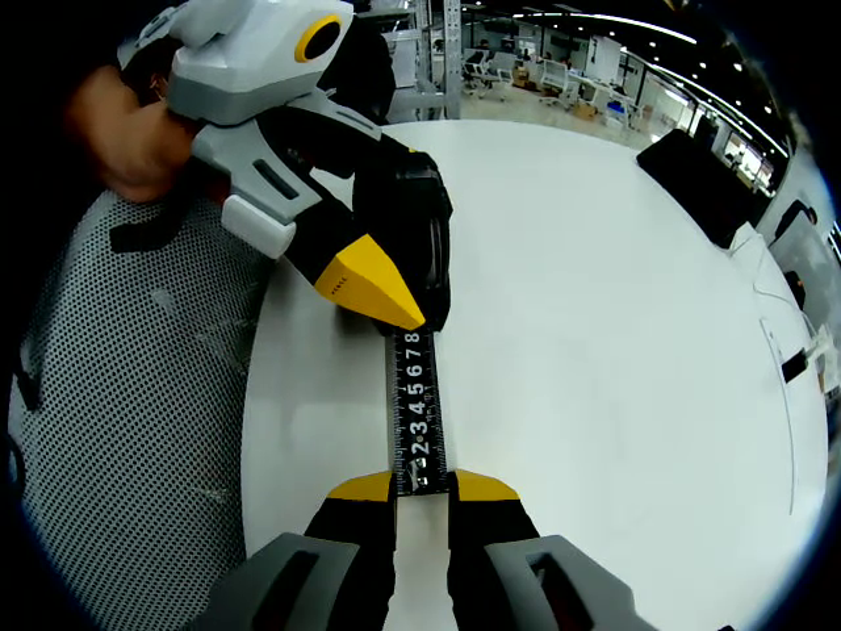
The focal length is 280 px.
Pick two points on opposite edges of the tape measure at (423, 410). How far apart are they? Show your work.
Actual size ≈ 2.2 cm
Edges: (392, 412), (440, 410)
Size in pixels = √((440 - 392)² + (412 - 410)²) = 48 px
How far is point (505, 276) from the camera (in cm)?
18.4
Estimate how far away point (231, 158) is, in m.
0.074
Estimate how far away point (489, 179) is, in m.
0.251
